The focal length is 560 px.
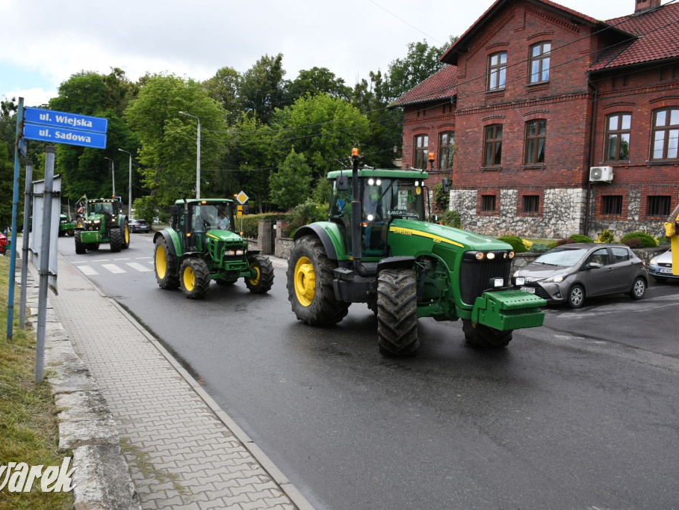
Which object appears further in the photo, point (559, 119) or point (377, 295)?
point (559, 119)

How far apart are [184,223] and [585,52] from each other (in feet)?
62.8

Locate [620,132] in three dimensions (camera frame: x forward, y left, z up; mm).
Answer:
(23851, -11899, 5174)

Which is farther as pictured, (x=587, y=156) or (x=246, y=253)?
(x=587, y=156)

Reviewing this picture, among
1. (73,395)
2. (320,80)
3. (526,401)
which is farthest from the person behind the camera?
(320,80)

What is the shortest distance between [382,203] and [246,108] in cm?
5785

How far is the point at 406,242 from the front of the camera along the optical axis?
889cm

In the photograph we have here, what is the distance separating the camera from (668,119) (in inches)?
883

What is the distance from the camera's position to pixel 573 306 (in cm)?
1285

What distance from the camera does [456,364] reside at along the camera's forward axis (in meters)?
7.95

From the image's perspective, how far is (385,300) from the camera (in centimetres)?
779

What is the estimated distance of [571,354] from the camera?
8773 mm

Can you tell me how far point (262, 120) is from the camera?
207 ft

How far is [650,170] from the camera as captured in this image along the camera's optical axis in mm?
22899

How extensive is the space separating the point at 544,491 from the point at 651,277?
50.6 feet

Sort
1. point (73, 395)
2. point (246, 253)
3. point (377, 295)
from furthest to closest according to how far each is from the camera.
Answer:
point (246, 253) > point (377, 295) > point (73, 395)

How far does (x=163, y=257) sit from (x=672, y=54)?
66.0ft

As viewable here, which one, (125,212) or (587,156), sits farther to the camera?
(125,212)

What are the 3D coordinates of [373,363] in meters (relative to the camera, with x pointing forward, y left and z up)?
(7.98, -0.49, -1.53)

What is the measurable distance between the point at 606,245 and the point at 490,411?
379 inches

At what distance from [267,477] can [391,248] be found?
5273 mm

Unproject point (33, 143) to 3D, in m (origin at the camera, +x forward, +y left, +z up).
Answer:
(79.11, 43.00, 15.72)

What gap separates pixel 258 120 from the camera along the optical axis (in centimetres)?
6058
